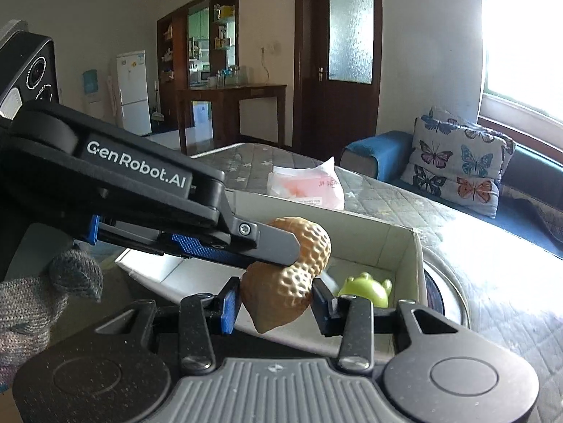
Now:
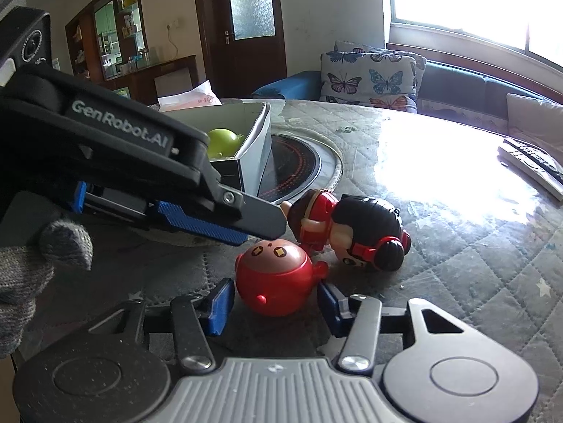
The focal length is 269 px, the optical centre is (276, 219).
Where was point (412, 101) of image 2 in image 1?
[496, 188]
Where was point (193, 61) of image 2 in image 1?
[283, 91]
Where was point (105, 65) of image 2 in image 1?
[191, 69]
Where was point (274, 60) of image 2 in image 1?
[365, 109]
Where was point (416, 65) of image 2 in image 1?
[506, 149]
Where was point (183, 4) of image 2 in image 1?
[282, 29]
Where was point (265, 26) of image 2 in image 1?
[361, 72]
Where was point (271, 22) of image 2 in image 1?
[369, 69]
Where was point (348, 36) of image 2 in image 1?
[443, 102]
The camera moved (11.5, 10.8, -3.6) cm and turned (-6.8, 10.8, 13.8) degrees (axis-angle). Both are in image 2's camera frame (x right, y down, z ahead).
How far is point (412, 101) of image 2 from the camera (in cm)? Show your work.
In image 1: (496, 188)
Lens distortion: too large to triangulate
Depth by eye ≈ 131.8 cm
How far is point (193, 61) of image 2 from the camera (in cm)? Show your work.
In image 1: (283, 91)
Lens distortion: too large to triangulate
Depth by eye ≈ 218.4 cm
